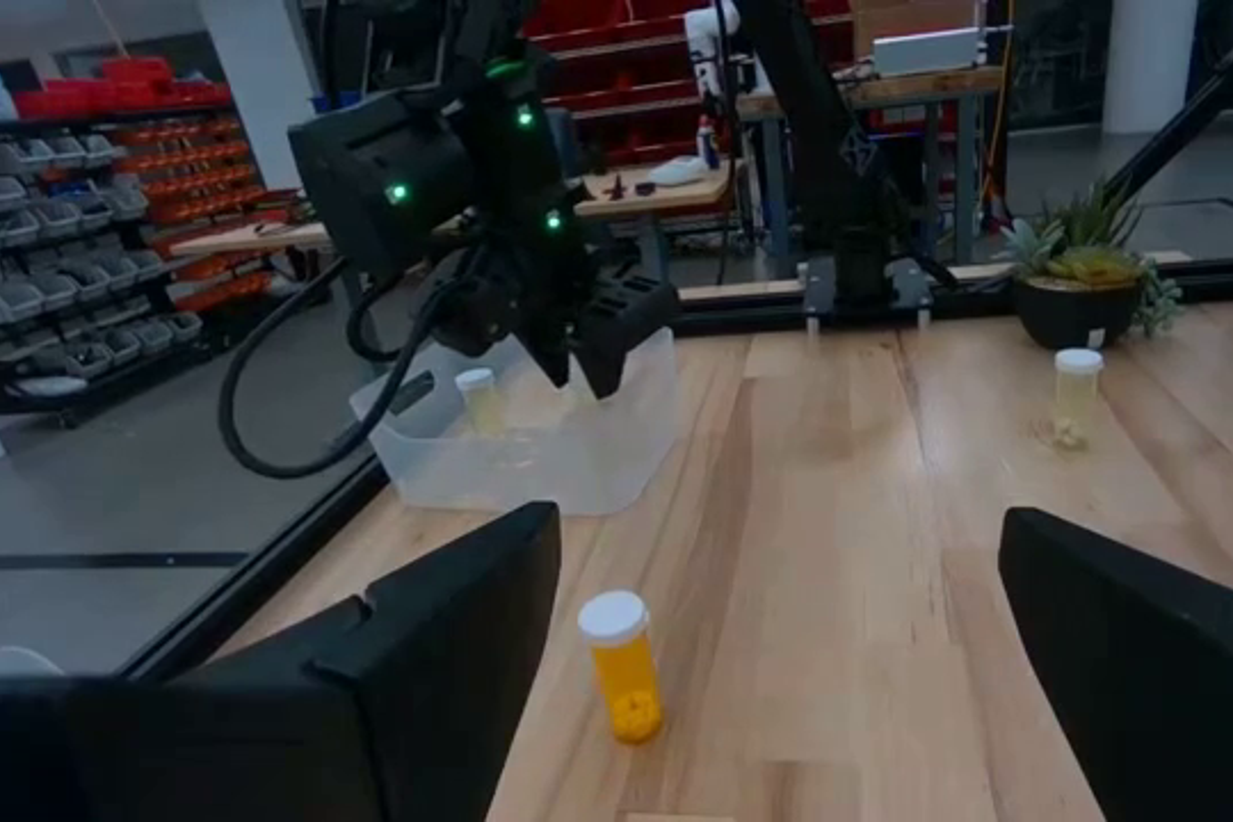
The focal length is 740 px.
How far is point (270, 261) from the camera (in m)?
4.37
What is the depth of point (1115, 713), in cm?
8.2
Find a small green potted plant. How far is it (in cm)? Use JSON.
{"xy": [1092, 293], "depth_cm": 58.3}
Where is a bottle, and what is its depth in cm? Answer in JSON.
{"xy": [615, 613], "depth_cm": 28.8}
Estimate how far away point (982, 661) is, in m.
0.33
